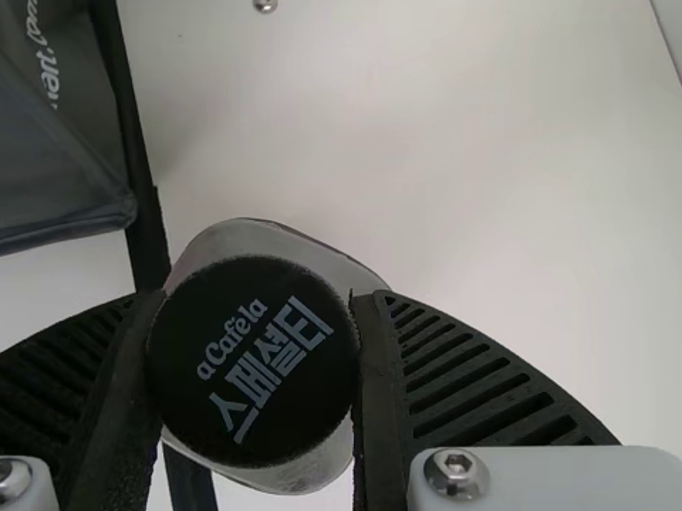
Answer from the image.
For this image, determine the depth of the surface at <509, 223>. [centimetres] 30.2 centimetres
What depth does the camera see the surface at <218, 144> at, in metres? 0.289 metres
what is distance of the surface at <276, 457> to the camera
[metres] 0.094 metres
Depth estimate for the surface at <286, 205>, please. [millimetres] 287 millimetres
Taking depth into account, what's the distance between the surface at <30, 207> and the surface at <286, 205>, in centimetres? 11.9 centimetres
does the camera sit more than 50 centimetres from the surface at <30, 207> no
